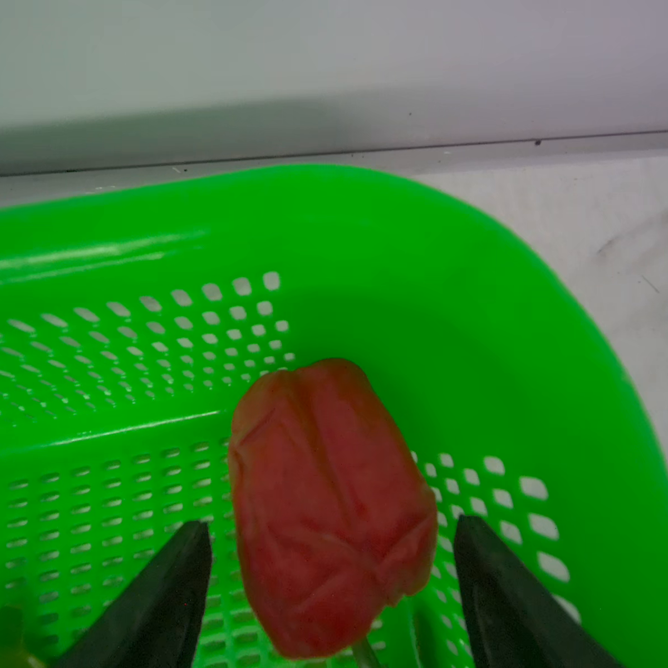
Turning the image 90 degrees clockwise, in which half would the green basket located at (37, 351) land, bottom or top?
Top
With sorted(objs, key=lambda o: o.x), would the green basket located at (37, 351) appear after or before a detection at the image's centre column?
Before
